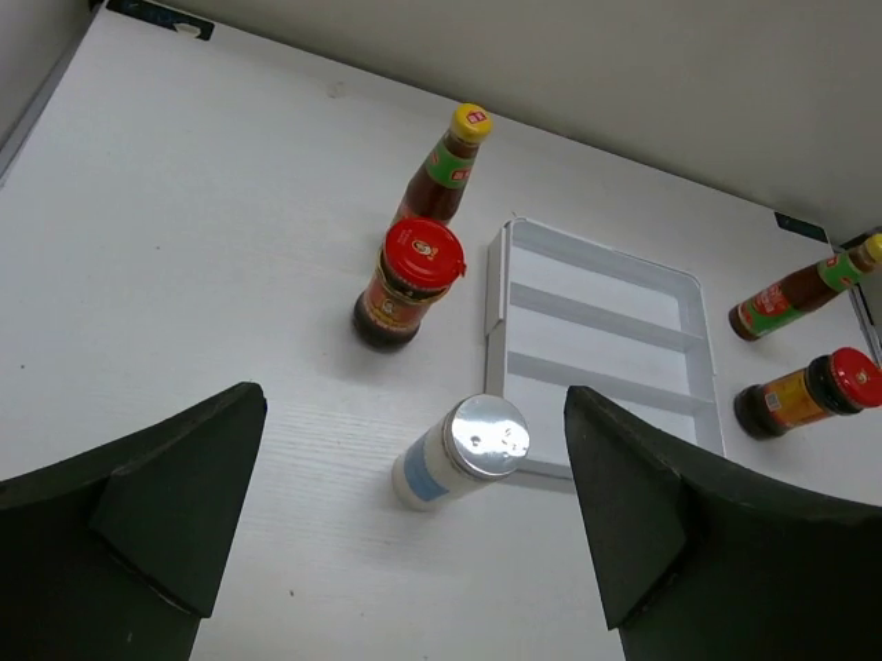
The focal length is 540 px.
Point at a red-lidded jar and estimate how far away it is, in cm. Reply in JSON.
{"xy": [421, 260], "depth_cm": 42.1}
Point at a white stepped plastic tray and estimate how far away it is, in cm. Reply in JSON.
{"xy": [583, 313], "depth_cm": 60.8}
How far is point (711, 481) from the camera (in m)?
0.079
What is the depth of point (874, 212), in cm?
88.1
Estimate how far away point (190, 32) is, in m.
0.621
